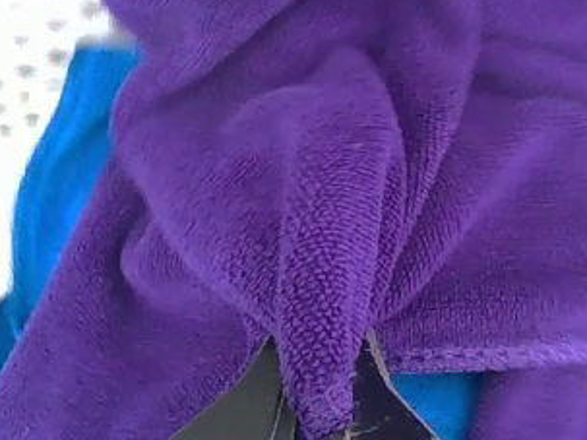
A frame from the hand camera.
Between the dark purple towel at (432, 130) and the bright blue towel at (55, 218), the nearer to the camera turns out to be the dark purple towel.
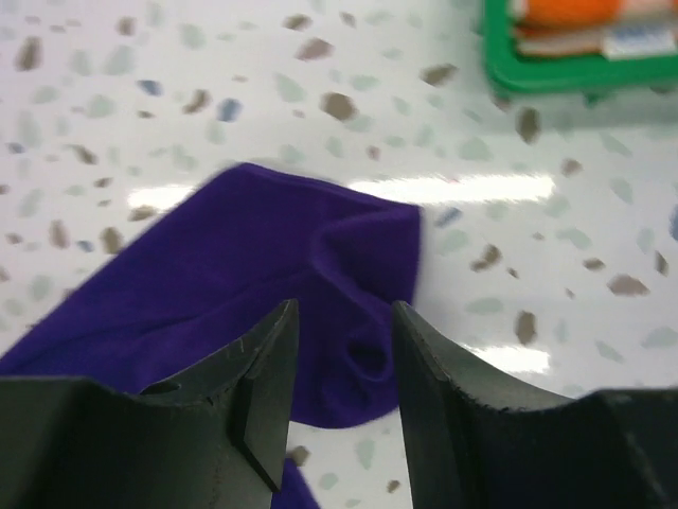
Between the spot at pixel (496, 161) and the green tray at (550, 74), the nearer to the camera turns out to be the green tray at (550, 74).
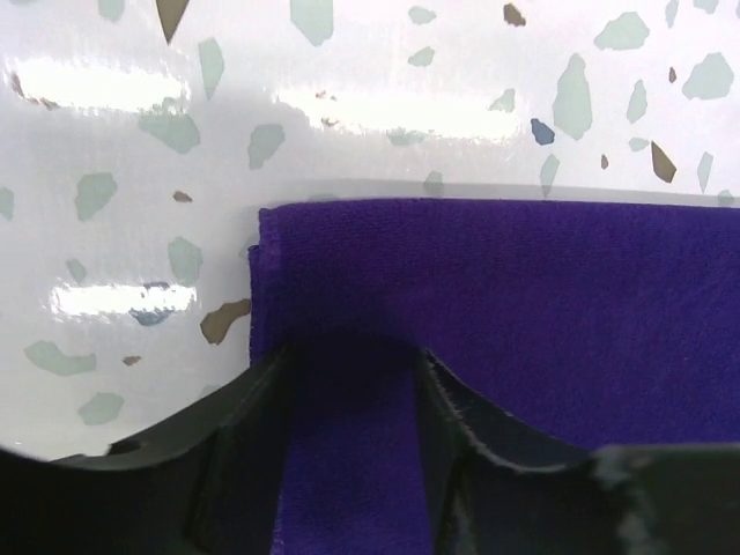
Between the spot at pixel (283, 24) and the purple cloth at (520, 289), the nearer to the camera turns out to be the spot at pixel (283, 24).
